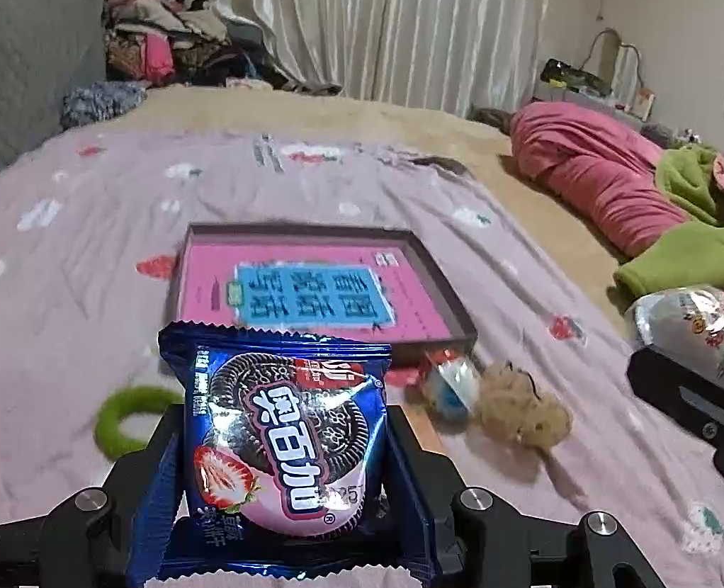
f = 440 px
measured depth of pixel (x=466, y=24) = 257 centimetres.
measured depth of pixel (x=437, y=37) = 258 centimetres.
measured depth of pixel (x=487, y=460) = 34 centimetres.
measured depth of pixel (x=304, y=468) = 9 centimetres.
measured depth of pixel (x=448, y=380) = 36 centimetres.
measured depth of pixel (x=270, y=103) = 141 centimetres.
